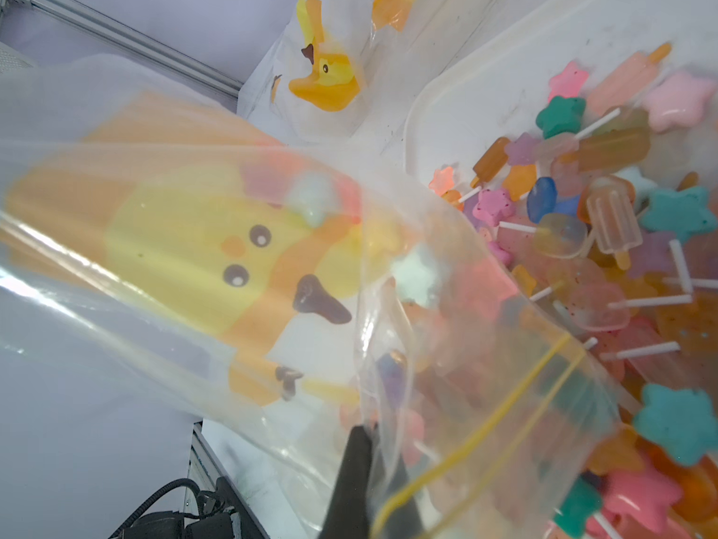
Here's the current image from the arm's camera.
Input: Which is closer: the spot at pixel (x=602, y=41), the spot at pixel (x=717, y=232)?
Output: The spot at pixel (x=717, y=232)
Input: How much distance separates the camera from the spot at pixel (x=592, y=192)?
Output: Around 5.6 inches
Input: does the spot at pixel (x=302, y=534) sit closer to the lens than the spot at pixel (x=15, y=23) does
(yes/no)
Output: Yes
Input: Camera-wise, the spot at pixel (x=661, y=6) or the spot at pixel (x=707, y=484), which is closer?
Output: The spot at pixel (x=707, y=484)
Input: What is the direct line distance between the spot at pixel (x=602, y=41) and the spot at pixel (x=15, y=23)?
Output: Around 33.6 inches
